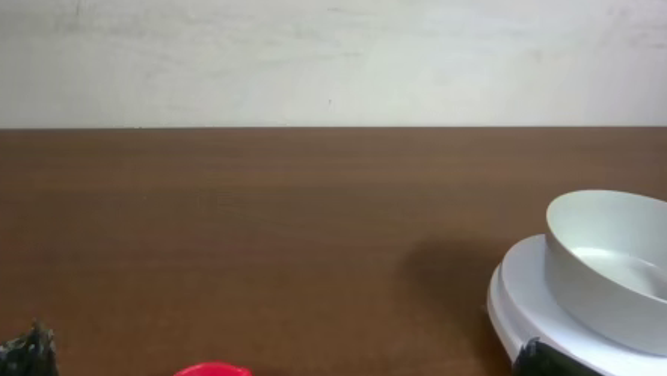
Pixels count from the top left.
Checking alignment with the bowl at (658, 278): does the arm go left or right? right
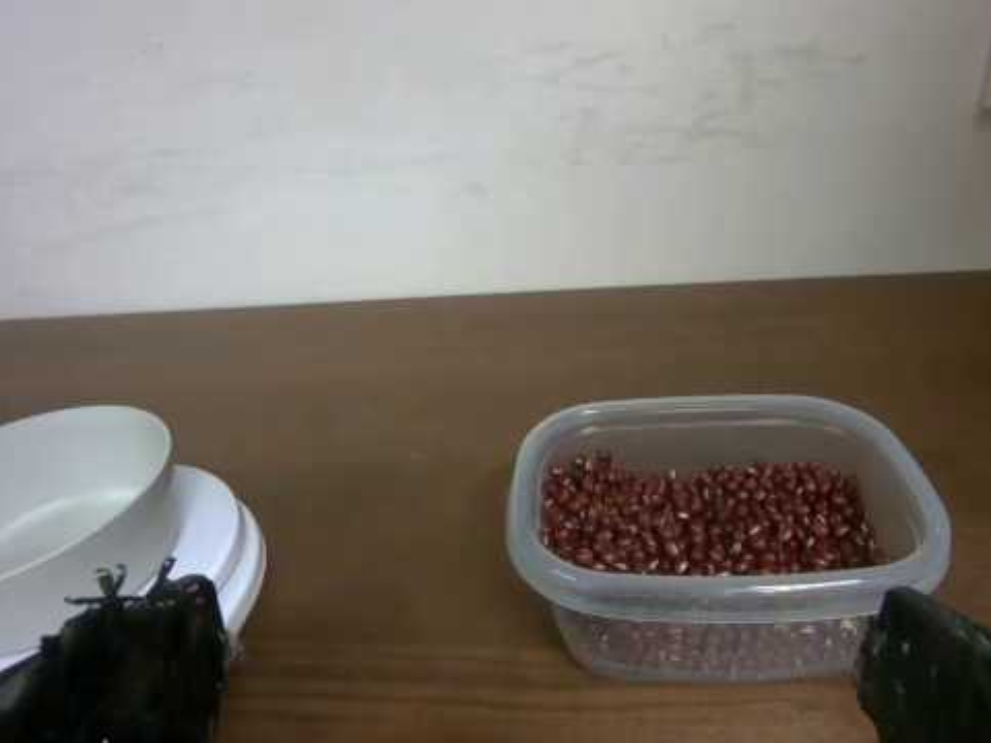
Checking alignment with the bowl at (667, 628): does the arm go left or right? right
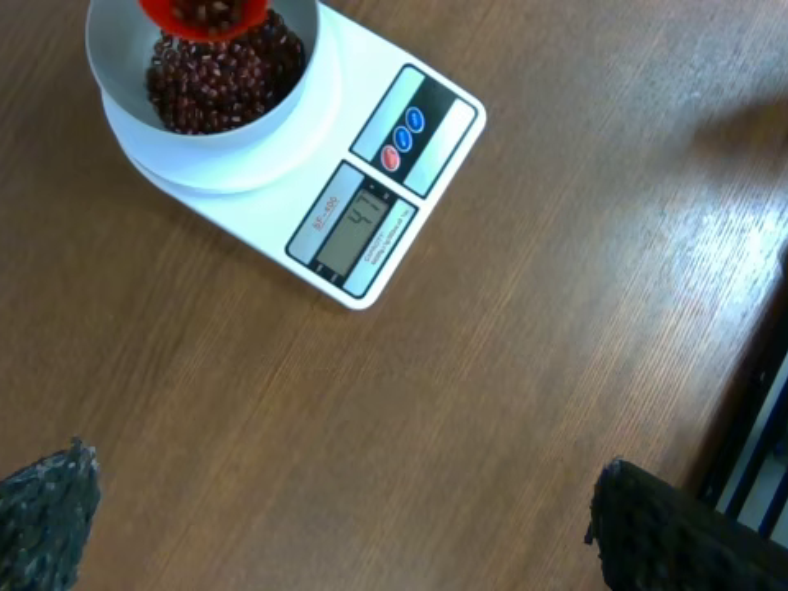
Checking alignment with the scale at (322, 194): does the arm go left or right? left
